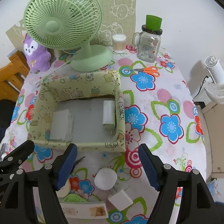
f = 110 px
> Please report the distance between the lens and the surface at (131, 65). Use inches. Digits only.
14.2
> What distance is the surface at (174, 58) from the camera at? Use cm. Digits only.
48.8
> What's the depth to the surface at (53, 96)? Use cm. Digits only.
26.5
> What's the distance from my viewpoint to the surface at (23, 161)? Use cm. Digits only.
8.2
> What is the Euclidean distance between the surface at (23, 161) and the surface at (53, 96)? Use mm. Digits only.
218
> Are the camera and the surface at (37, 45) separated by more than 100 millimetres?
Yes.
